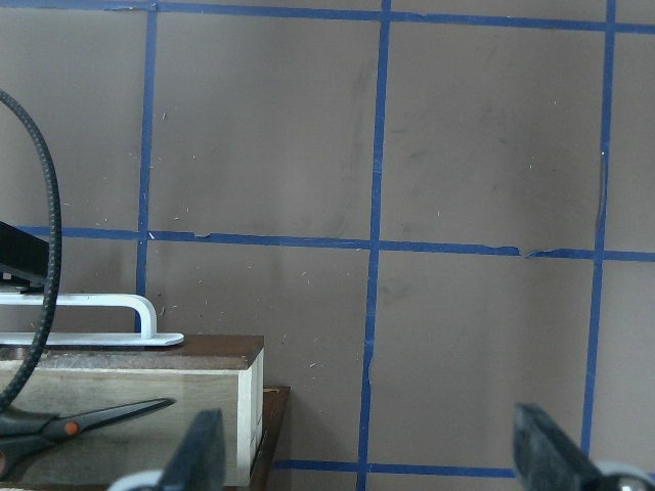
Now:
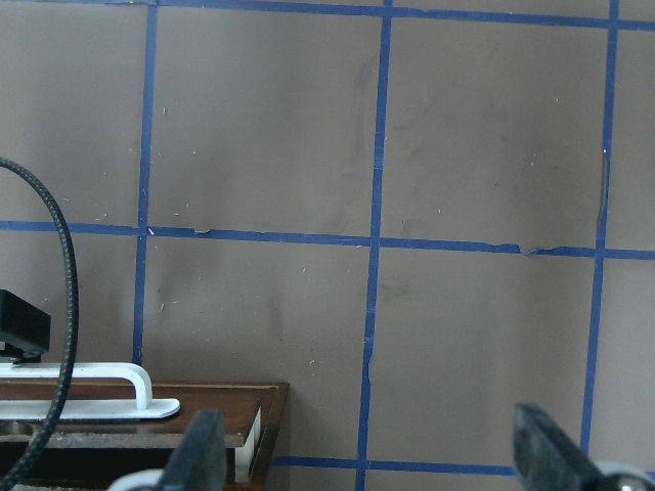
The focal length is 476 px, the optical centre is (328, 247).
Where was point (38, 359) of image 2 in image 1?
moved
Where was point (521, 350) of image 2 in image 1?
[521, 352]
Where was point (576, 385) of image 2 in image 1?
[576, 386]
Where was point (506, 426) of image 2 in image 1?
[506, 428]
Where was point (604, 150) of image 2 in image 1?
[602, 153]
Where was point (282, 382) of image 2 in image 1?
[283, 385]
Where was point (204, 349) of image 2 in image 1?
hidden
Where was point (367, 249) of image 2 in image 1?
[367, 252]
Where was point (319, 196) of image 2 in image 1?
[319, 200]
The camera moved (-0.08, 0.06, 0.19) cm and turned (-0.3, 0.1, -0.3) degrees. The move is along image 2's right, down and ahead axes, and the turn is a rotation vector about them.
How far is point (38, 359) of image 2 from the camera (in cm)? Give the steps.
Match in image 1: it moved, so can't triangulate
Depth ≈ 35.8 cm
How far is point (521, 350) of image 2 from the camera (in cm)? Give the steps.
Match in image 1: (521, 352)
Lens distortion: small
Without the rotation = (521, 352) rotated by (0.3, -0.1, 0.3) degrees = (519, 350)
Parallax in x = 519 - 521 = -2 px, too small to triangulate
Depth ≈ 50.5 cm
